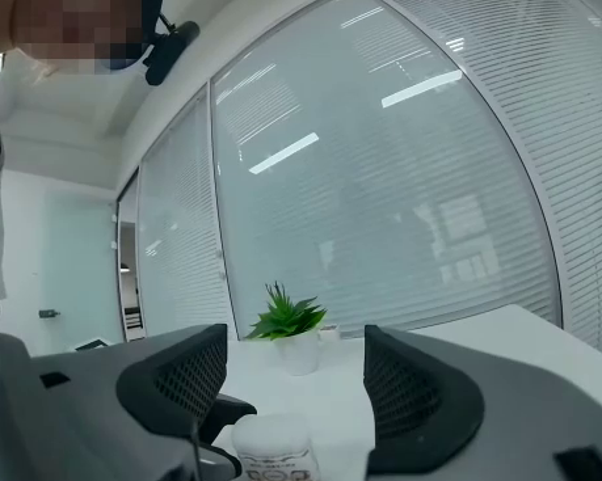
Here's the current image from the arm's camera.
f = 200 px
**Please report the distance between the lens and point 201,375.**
70 millimeters

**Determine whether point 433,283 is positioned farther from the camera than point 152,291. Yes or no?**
no

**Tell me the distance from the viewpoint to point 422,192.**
473 millimeters

